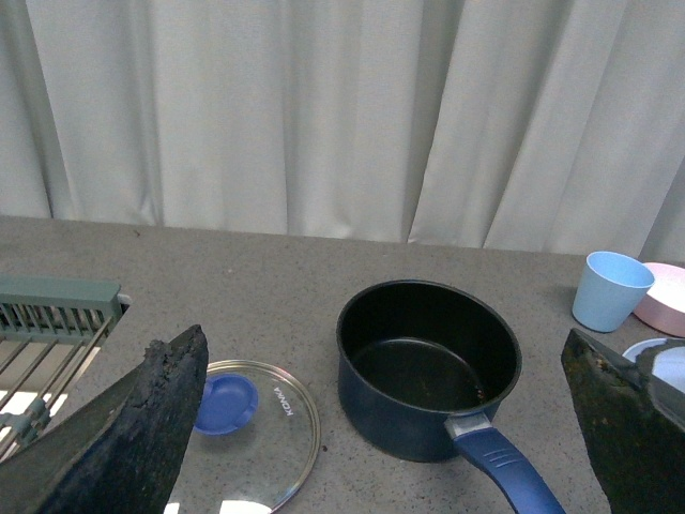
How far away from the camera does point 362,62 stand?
0.55m

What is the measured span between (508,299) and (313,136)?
1.199 feet

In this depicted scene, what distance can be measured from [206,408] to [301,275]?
28.1 centimetres

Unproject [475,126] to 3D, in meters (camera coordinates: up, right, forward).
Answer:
(0.190, 0.185, 0.590)

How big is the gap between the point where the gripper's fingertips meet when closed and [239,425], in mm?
287

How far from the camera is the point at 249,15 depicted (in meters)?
0.52

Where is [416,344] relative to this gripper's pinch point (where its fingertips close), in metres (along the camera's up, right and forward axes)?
(-0.076, 0.077, 0.399)

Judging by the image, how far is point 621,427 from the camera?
0.08m

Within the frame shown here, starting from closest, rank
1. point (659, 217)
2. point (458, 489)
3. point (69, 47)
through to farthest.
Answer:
point (458, 489), point (69, 47), point (659, 217)

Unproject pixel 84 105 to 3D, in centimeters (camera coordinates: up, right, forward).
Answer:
(22.2, -36.3, 59.5)

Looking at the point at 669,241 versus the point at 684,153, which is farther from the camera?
the point at 669,241

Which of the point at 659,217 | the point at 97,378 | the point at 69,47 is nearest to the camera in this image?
the point at 97,378

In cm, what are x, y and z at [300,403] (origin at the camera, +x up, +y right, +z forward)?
(-14.1, -4.3, 43.4)

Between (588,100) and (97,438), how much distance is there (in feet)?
2.17

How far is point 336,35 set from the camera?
0.55 metres

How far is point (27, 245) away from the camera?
2.132ft

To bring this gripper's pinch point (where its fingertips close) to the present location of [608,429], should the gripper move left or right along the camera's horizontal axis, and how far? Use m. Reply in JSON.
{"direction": "right", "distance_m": 0.043}

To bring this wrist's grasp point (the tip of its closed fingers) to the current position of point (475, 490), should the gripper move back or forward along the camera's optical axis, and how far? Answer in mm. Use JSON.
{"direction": "forward", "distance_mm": 263}

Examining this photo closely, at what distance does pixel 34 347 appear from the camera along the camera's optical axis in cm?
57.6

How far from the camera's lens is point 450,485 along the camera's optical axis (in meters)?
0.37

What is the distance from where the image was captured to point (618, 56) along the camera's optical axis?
1.804 feet

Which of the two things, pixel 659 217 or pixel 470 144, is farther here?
pixel 659 217

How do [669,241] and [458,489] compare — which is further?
[669,241]

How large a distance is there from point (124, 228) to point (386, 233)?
433mm

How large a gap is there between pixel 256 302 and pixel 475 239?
0.38 metres

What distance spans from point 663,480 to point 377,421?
306 millimetres

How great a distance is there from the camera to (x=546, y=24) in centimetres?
53.6
